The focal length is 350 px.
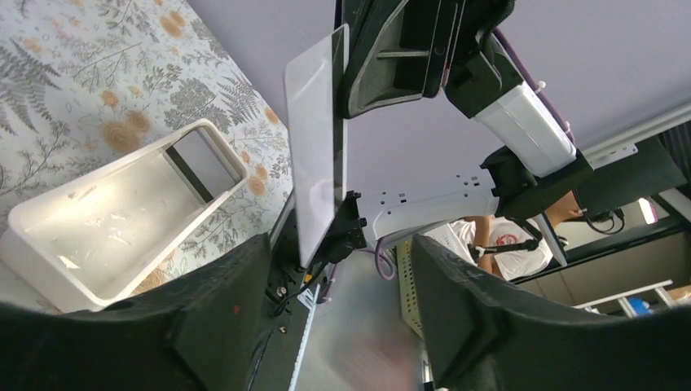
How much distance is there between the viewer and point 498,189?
0.469 metres

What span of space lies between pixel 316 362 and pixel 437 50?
1.563 feet

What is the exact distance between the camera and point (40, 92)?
357 mm

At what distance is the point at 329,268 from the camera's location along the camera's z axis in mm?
664

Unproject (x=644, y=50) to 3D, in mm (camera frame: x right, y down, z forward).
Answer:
(542, -272, 633)

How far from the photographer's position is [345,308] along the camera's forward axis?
655 millimetres

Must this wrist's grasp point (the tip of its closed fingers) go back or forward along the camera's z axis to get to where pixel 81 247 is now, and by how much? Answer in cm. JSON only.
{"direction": "forward", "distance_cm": 17.0}

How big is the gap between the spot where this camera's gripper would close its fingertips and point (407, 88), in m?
0.102

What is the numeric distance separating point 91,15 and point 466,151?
0.699 m

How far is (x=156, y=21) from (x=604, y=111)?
2.782 feet

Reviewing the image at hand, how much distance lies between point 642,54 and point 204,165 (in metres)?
0.784

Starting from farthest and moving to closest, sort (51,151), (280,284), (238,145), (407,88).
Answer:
(238,145) → (280,284) → (51,151) → (407,88)

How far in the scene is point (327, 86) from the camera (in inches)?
5.37

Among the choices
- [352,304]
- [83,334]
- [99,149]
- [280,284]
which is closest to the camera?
[83,334]

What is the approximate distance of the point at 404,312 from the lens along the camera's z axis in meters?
0.851

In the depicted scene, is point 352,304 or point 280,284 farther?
point 352,304

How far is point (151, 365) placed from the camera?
6.0cm

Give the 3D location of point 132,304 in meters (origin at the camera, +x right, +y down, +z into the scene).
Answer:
(-0.046, 0.022, 0.074)

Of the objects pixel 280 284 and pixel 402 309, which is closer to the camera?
pixel 280 284

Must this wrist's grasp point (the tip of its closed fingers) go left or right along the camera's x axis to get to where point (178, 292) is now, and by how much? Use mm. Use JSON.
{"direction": "left", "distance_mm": 37}

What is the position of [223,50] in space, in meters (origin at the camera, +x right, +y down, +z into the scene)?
(-0.248, -0.298, 0.700)

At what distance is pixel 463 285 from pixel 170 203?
0.420 m

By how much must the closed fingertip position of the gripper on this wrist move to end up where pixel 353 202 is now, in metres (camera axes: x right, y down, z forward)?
(0.011, -0.014, 0.361)

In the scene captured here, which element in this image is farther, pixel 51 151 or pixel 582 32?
pixel 582 32

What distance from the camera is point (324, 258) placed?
0.516 meters

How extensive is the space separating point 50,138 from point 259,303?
0.351 m

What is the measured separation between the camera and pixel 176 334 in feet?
0.224
